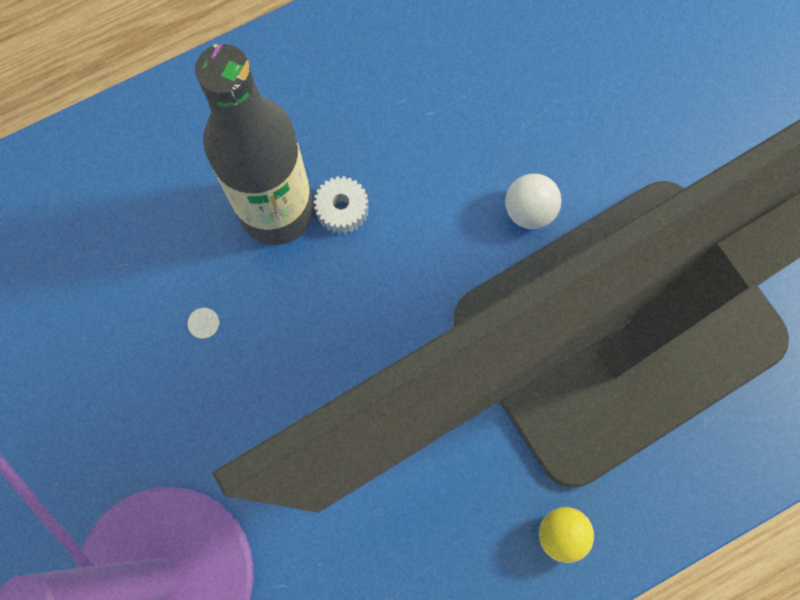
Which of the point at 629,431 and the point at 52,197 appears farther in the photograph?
the point at 52,197

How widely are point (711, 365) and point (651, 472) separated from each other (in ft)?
0.31

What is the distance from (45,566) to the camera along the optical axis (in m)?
0.66

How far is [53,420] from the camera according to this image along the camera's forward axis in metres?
0.69

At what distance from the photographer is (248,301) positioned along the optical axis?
2.323 ft

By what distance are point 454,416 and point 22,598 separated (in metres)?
0.23

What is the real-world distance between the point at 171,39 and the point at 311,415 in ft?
4.55

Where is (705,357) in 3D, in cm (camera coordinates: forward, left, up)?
(68.8, -23.2, -4.4)

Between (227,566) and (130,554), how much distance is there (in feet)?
0.23

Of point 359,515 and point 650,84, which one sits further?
point 650,84

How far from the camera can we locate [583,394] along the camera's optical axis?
68.1 cm

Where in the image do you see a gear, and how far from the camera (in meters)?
(337, 195), 0.713 meters

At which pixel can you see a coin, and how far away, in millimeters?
(203, 323), 702 millimeters

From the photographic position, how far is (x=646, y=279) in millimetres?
403

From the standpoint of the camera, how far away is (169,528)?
2.141 feet

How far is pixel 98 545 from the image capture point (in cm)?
64.9

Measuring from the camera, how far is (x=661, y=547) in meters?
0.66

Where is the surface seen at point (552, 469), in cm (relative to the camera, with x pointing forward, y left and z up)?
(66.7, -11.2, -12.5)

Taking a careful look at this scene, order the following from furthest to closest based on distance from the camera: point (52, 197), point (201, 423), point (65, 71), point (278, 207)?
point (65, 71) > point (52, 197) > point (201, 423) > point (278, 207)
